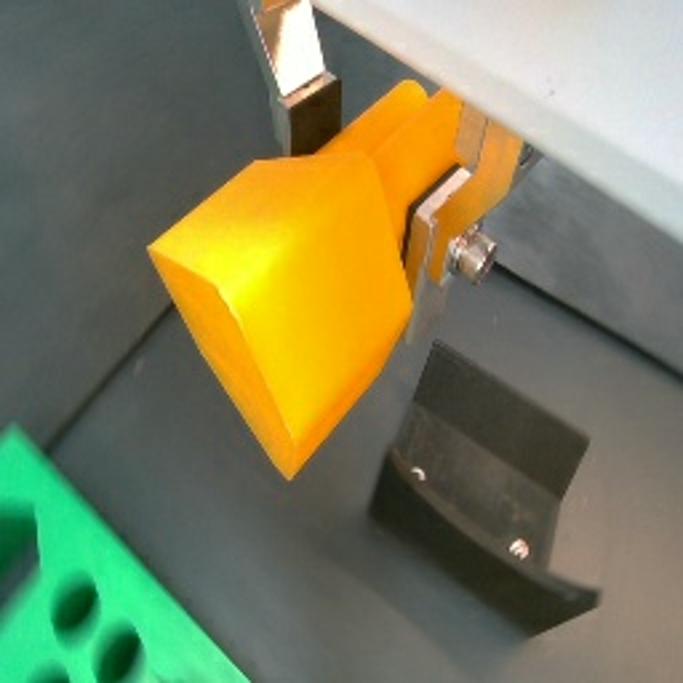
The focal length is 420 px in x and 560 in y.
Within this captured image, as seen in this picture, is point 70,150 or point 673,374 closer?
point 70,150

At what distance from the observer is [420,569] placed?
0.28 meters

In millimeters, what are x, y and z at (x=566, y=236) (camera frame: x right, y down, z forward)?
(215, -75, 381)

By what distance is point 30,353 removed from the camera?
0.29 m

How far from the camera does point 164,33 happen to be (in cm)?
35.4

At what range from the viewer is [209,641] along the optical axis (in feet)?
0.68

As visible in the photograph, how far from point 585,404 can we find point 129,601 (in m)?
0.35

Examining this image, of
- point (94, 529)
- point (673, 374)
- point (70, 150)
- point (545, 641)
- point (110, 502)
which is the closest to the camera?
point (94, 529)

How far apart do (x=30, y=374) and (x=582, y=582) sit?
0.40 meters

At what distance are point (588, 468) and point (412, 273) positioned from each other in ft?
0.90

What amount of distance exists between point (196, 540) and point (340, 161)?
0.775ft

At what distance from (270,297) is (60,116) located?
30.1 centimetres

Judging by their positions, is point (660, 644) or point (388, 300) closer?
point (388, 300)

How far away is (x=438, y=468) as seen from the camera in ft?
1.00

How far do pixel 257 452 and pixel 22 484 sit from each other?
0.465 ft

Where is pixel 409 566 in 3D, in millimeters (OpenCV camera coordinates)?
(51, 112, 280)

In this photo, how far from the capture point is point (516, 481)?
0.30 m

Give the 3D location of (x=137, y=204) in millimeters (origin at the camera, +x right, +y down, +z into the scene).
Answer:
(-159, -85, 337)

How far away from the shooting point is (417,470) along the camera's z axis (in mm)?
302

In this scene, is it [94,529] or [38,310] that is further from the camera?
[38,310]

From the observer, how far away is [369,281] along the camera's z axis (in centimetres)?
11.0

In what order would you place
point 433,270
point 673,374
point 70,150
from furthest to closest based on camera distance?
point 673,374 > point 70,150 > point 433,270

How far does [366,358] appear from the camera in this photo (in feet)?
0.37
